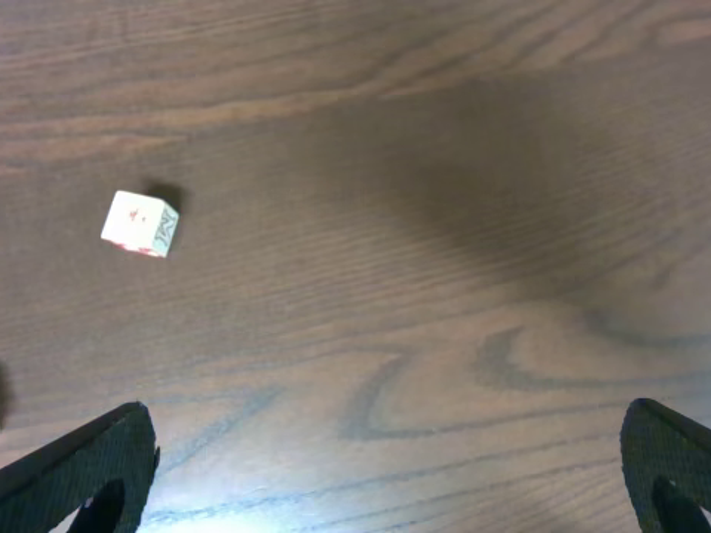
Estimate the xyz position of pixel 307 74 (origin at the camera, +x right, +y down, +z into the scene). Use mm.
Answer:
(-34, -138, 347)

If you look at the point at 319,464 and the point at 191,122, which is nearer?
the point at 319,464

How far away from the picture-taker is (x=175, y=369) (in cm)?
30.4

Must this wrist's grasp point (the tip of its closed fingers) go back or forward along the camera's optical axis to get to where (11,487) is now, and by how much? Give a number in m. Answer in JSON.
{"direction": "back", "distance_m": 0.028}

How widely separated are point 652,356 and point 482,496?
0.148 m

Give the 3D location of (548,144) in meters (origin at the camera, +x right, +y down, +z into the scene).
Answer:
(0.140, -0.089, 0.340)

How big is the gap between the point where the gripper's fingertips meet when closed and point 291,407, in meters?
0.217

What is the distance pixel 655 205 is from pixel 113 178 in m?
0.377

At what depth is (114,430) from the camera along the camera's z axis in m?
0.087

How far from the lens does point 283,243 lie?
1.055 feet

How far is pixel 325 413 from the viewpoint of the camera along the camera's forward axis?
0.985ft

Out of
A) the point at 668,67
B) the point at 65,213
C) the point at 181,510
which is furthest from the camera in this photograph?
the point at 668,67

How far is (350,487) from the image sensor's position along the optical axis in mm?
292

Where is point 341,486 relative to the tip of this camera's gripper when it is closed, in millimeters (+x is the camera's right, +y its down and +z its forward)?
(-13, 99, 197)

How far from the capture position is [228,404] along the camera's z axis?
0.300 metres

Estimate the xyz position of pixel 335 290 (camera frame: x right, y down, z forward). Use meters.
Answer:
(-0.013, 0.016, 0.316)

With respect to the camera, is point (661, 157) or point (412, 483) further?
point (661, 157)

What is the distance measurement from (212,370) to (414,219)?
163 millimetres

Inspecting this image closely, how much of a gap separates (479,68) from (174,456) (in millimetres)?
335

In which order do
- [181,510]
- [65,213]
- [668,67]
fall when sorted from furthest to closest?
[668,67], [65,213], [181,510]

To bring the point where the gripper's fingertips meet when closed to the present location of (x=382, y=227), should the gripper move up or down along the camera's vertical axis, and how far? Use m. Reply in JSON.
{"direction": "up", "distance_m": 0.061}

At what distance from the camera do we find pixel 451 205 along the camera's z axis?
32.9 cm

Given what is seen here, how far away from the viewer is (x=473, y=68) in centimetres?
35.2

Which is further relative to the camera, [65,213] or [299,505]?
[65,213]

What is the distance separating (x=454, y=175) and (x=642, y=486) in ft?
0.890

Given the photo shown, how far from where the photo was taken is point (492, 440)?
29.9 centimetres

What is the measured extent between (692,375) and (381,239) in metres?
0.228
